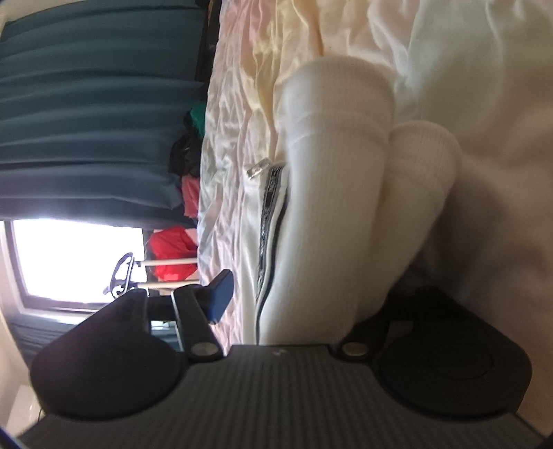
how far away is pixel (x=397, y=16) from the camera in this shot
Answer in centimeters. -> 10.4 cm.
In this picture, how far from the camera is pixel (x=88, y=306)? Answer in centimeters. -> 153.2 cm.
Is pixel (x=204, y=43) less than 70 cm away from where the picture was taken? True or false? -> False.
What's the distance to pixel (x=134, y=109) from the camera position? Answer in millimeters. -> 1317 mm.
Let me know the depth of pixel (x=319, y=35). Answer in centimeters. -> 18.7 cm.
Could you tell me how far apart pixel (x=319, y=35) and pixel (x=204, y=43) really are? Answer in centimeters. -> 163.1 cm.
